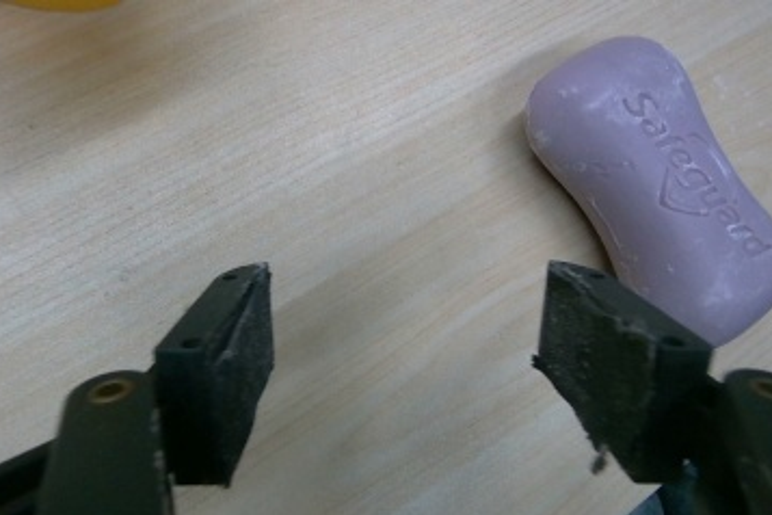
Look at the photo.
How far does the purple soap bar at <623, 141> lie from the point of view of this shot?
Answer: It's 13.0 centimeters away.
